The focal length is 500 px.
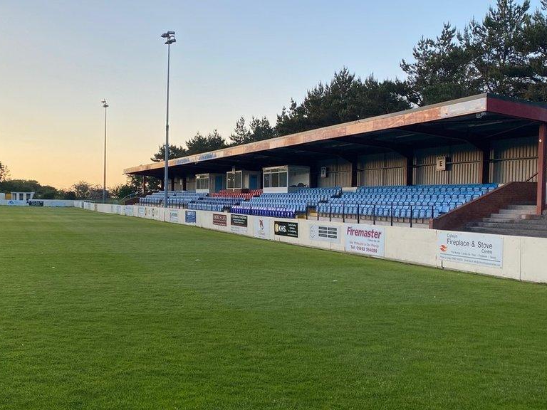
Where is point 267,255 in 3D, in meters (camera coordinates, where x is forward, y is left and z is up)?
(16.28, 0.20, -1.68)

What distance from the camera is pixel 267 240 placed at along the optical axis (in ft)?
74.1

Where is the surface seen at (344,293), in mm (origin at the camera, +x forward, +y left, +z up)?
(9767, -1399, -1751)

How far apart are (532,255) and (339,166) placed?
2579cm

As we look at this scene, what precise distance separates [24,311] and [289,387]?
4.84 m

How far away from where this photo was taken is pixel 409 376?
16.7 feet

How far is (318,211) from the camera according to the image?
28.6 meters

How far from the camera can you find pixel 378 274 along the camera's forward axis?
41.2 ft

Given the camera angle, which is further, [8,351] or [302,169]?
[302,169]

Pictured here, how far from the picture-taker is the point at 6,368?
498cm

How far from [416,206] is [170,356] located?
18.7 m

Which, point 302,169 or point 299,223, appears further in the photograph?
point 302,169

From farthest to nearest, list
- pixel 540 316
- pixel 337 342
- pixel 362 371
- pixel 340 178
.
pixel 340 178, pixel 540 316, pixel 337 342, pixel 362 371

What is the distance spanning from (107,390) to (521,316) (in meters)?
6.64

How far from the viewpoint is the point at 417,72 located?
4263 cm

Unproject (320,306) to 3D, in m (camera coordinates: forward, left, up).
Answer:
(8.52, -0.82, -1.75)

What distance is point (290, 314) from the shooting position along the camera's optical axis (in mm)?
7835

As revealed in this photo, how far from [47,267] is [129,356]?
798cm

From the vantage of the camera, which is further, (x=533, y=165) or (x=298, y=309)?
(x=533, y=165)

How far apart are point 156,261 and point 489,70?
29.4 meters

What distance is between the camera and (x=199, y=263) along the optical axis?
45.8 feet

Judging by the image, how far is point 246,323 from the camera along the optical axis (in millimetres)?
7134

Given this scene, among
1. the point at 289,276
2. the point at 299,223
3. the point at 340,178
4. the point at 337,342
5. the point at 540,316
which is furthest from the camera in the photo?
the point at 340,178
